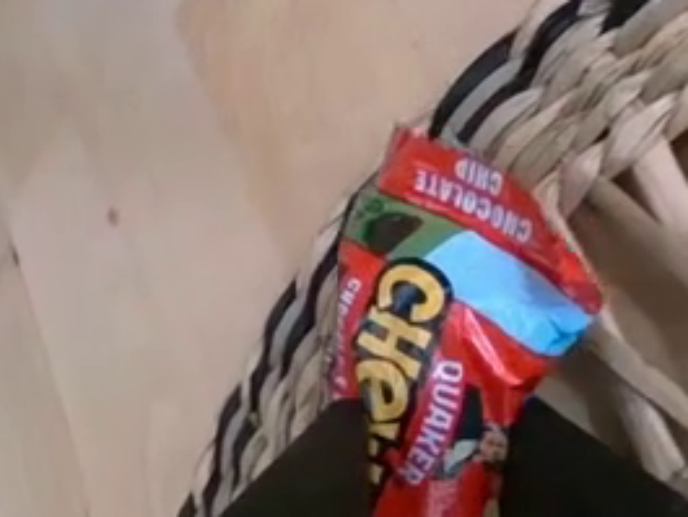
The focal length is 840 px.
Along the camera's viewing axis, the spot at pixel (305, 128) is 6 inches out.
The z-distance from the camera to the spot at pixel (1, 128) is 10 inches.
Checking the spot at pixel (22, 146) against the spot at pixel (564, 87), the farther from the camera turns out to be the spot at pixel (22, 146).
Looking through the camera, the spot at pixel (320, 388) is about 6 inches away.
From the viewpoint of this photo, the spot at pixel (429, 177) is 4 inches away.
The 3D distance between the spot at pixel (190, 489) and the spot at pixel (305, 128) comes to 3 inches.
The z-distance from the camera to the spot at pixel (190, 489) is 7 inches.
